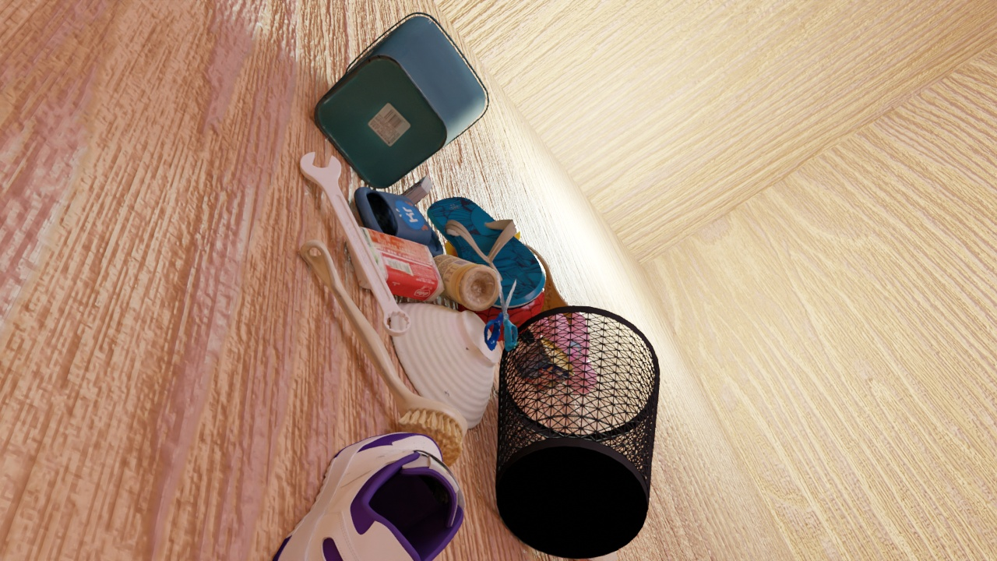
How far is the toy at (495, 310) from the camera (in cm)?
106.3
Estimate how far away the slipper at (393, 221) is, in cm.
97.3
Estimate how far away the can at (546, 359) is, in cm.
115.0
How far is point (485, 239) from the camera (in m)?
1.001
